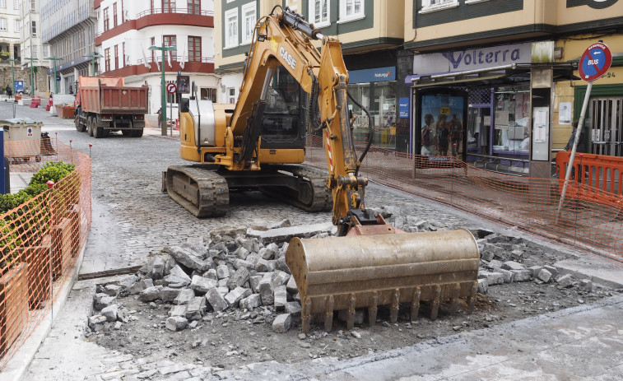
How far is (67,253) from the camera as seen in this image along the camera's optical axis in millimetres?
7438

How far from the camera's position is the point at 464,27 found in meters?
18.9

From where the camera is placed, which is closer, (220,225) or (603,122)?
(220,225)

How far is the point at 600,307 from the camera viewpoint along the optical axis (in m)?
6.60

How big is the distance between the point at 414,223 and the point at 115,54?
2018 inches

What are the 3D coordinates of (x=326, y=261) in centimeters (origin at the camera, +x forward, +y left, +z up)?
(562, -13, -64)

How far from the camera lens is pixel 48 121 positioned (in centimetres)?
4419

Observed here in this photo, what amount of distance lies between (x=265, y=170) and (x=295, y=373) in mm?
8305

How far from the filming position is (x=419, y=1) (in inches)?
814

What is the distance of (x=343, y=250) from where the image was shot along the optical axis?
225 inches

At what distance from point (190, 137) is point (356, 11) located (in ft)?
43.5

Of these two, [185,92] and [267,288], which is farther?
[185,92]

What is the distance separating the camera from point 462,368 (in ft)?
16.6

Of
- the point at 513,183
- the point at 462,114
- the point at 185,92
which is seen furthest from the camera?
the point at 185,92

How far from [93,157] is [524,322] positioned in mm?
18695

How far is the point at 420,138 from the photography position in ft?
56.9

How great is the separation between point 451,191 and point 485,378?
32.3 feet

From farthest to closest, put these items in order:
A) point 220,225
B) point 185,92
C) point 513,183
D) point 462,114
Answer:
point 185,92, point 462,114, point 513,183, point 220,225

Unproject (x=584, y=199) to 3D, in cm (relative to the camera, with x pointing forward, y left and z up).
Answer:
(1093, -483, -16)

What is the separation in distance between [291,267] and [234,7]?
3084cm

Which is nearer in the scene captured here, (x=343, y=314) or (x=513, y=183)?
(x=343, y=314)

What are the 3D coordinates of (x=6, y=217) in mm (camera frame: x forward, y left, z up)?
(6480, 3198, -284)

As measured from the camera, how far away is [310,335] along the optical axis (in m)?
5.70
